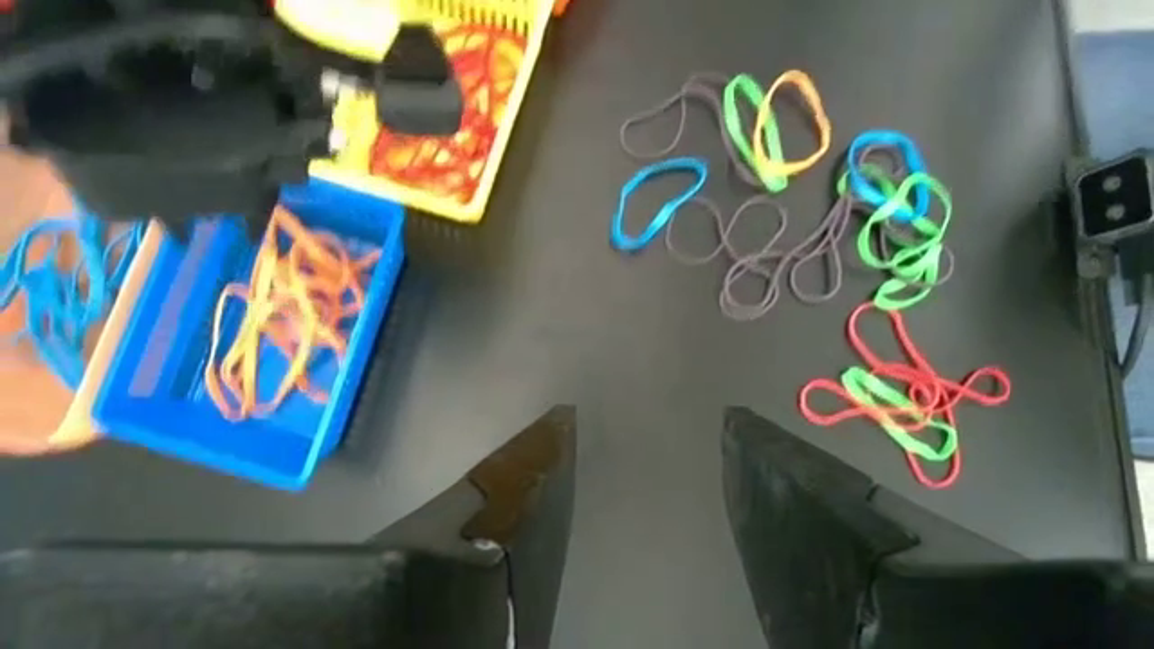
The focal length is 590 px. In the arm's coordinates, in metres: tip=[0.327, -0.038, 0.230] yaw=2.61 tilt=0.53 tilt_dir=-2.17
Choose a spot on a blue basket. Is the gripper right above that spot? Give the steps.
Blue basket: pixel (154, 411)
Going straight down, the gripper lands at: (585, 433)
Offset right in the image ≈ -0.229 m
Offset up in the image ≈ 0.011 m
Image right, in the arm's axes = (cos(yaw), sin(yaw)) = (cos(2.61), sin(2.61)) = (-0.862, 0.507)
Image up, in the arm's axes = (-sin(yaw), cos(yaw)) = (-0.507, -0.862)
Move = offset right × image right + offset up × image up = -0.229 × (-0.862, 0.507) + 0.011 × (-0.507, -0.862) = (0.192, -0.126) m
New position = tip + move = (0.327, -0.038) + (0.192, -0.126) = (0.519, -0.164) m
Distance to move = √(0.192² + (-0.126)²) = 0.230 m
Lined up (within 0.02 m)? 0.230 ≥ 0.02, so no
